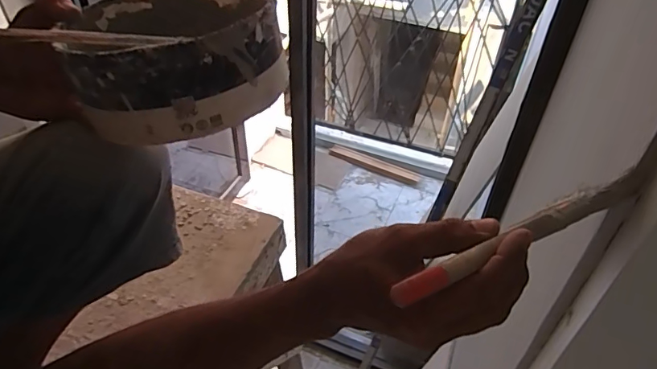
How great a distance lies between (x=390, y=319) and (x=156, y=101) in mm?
224

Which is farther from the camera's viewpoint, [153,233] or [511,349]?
[511,349]

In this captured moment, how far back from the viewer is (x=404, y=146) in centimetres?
271.9

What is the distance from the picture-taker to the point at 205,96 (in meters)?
0.35

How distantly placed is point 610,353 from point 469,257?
9.13 inches

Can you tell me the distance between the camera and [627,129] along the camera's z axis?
62.6 centimetres

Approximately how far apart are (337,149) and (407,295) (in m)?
2.52

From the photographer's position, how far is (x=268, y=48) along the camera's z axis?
368 mm

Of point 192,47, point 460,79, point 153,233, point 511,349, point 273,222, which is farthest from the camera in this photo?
point 460,79

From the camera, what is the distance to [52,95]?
44.0cm

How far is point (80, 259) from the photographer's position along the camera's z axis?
1.507ft

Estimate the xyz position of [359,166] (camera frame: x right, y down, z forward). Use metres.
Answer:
(0.179, -0.100, 2.649)

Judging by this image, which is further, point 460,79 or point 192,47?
point 460,79

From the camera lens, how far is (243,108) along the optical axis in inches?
14.35

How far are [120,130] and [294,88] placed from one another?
0.87 m

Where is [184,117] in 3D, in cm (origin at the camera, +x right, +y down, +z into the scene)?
(-10.7, -5.0, 34.9)

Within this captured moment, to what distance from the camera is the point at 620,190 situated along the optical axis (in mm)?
307

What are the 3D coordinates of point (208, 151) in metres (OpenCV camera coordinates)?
(-0.690, -0.189, 2.697)

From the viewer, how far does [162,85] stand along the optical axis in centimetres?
33.4

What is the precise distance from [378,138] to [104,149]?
7.751ft

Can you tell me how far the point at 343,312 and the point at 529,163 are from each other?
55.5 centimetres

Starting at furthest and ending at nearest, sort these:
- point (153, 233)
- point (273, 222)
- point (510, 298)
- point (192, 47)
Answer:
point (273, 222) → point (153, 233) → point (192, 47) → point (510, 298)

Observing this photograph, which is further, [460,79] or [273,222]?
[460,79]
